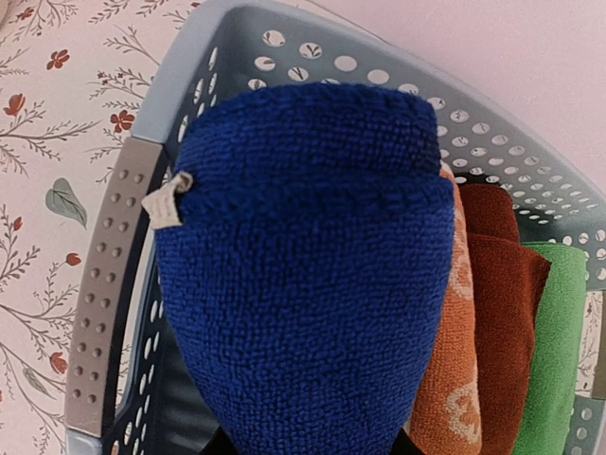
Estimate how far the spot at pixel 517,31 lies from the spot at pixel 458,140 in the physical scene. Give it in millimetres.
As the crow flies, the spot at pixel 458,140 to the spot at pixel 517,31 is 118 millimetres.
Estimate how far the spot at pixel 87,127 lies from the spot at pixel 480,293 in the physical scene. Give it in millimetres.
As the crow flies, the spot at pixel 480,293 to the spot at pixel 87,127 is 228 millimetres.
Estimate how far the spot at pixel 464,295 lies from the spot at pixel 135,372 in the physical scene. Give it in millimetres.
As the crow flies, the spot at pixel 135,372 to the spot at pixel 464,295 is 124 millimetres.
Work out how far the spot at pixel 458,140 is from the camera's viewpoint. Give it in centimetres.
Relative to the camera, the spot at pixel 458,140 sits at a depth of 14.8 centimetres.
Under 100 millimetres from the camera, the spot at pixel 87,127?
No
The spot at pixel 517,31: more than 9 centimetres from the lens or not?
Yes
